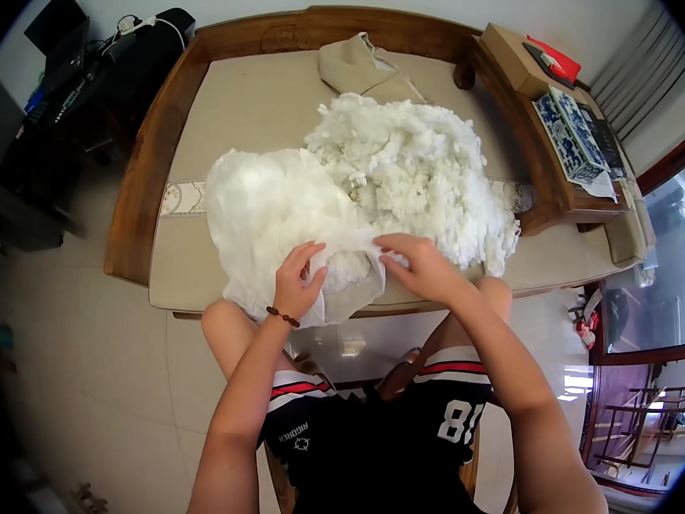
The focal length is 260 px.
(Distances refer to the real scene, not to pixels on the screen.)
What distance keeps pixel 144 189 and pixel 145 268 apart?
0.643ft

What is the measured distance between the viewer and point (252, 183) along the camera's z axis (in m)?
0.47

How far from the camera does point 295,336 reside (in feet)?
3.56

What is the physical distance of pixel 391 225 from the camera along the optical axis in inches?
20.49

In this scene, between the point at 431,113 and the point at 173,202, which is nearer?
the point at 431,113

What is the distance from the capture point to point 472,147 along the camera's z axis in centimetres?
45.6

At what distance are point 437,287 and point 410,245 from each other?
0.07 m

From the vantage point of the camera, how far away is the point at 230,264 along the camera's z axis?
51.1 centimetres

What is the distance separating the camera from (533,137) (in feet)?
1.61

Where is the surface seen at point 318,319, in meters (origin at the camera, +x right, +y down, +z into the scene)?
(-0.048, 0.126, 0.518)

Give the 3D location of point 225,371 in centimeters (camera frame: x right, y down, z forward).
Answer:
(-22.6, 22.2, 43.8)

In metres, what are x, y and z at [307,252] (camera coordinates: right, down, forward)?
(-0.062, -0.008, 0.464)

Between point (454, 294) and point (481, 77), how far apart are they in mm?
804

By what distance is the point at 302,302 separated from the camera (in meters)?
0.45

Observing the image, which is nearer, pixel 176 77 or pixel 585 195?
pixel 585 195

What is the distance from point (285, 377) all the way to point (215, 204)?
0.37 m

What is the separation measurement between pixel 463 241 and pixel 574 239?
60.4 centimetres

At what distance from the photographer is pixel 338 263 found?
53.9cm

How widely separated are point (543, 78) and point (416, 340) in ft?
3.26

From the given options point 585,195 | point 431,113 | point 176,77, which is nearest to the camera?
point 431,113

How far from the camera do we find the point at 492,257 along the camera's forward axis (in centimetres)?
54.9

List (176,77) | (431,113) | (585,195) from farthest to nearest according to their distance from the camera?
(176,77) > (585,195) > (431,113)
